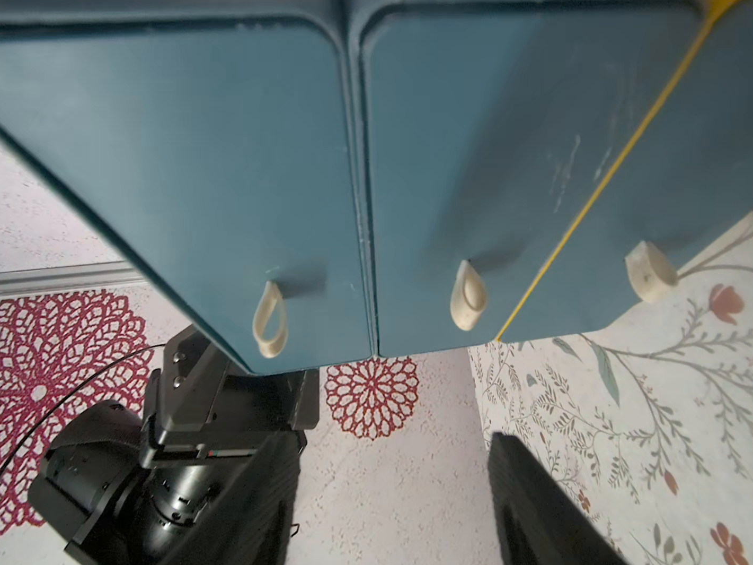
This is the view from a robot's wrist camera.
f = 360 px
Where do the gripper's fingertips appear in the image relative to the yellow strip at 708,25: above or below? below
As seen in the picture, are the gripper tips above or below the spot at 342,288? below
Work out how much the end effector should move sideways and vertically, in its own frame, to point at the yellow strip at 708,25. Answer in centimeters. 6.5 to the right, 9.5 up
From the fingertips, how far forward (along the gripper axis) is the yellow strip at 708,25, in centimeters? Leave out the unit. 2.3
